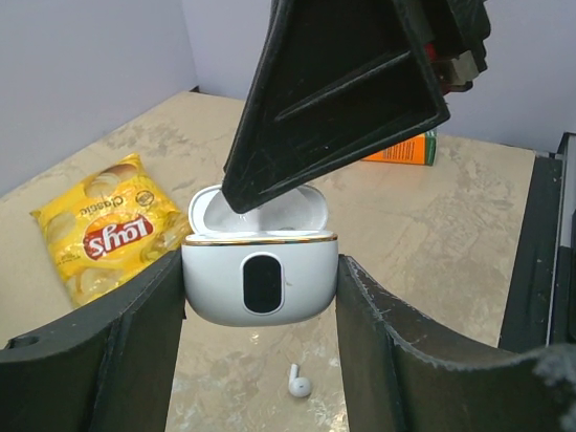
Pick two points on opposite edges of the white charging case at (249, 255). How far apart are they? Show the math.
Real span ≈ 5.1 cm
Edges: (182, 255), (337, 255)
Apparent span = 337 − 182 = 155 px
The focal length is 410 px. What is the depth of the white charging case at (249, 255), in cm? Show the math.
Distance from the camera = focal length × real span / apparent span = 410 × 5.1 / 155 = 13.5 cm
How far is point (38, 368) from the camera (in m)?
0.055
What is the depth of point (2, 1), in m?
0.578
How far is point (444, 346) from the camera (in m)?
0.073
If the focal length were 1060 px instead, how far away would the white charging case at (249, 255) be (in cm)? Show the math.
Distance from the camera = focal length × real span / apparent span = 1060 × 5.1 / 155 = 34.9 cm
